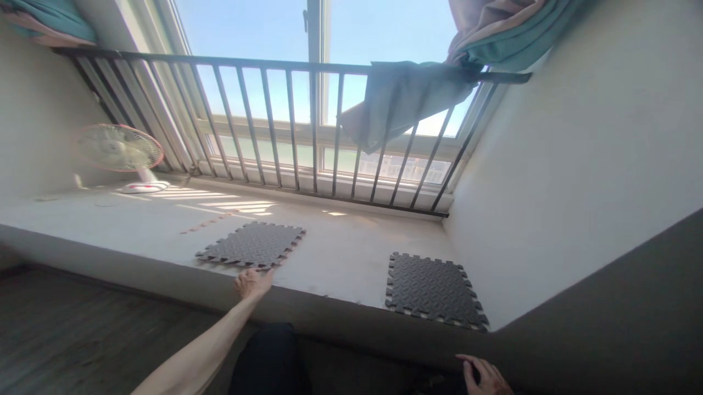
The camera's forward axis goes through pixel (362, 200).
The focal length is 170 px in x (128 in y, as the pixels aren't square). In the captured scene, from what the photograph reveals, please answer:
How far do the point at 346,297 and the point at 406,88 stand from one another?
106.0 centimetres

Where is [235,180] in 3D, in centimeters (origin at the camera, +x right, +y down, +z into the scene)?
(-86.6, -18.1, 116.4)

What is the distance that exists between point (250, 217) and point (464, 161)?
1.24 metres

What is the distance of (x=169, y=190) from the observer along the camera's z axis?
1.20 meters

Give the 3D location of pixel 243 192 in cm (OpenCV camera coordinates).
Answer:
(-87.1, -7.2, 124.0)

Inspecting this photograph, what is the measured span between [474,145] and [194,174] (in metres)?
1.80

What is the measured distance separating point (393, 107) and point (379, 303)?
989 mm

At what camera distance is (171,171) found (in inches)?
49.65

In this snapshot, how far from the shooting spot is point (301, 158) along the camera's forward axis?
2822 millimetres

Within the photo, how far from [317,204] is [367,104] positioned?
79.1 cm

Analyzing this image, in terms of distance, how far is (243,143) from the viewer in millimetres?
2125

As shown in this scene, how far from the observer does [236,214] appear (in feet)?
3.18

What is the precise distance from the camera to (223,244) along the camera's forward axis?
699 millimetres

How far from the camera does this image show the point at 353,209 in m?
1.10

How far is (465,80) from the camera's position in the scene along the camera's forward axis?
0.67 meters

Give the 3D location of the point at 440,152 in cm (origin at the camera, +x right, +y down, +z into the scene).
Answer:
(43.9, -35.9, 96.0)

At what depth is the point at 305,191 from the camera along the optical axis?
3.663ft
